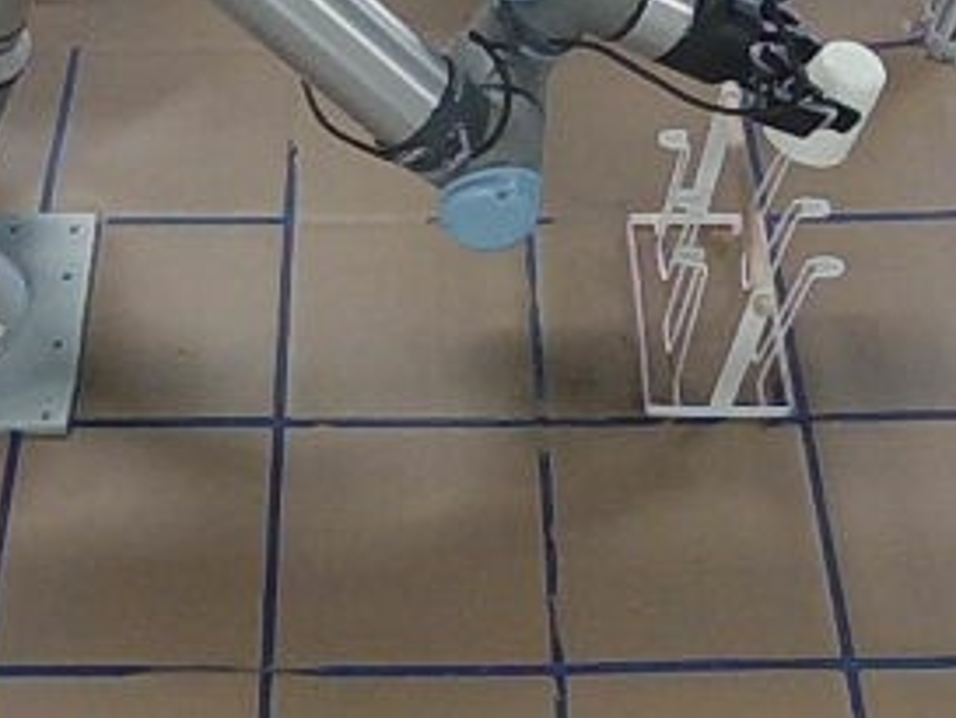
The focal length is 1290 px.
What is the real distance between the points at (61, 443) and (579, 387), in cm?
47.8
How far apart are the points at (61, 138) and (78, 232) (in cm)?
14.3
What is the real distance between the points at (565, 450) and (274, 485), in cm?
26.2
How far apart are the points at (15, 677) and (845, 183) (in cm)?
93.1
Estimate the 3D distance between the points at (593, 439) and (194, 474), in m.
0.36
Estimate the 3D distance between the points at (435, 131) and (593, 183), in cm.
43.4
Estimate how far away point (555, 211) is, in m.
1.30
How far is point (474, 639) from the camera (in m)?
1.07
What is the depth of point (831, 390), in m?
1.19
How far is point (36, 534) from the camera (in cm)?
112.4
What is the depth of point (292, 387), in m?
1.20
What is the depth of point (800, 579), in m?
1.10
